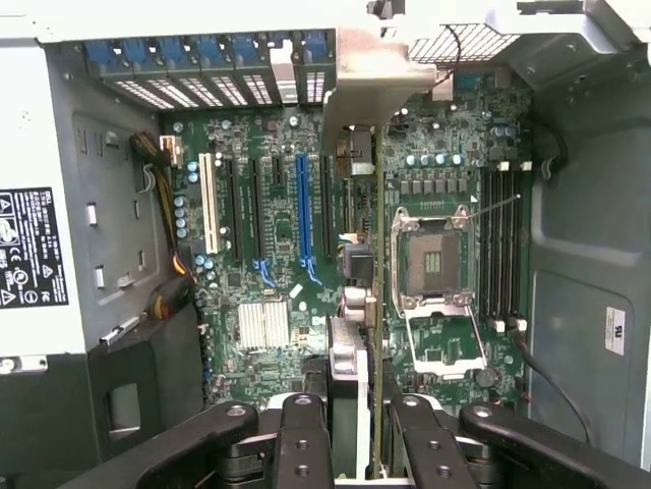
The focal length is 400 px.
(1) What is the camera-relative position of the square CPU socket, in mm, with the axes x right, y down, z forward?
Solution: (100, 23, 369)
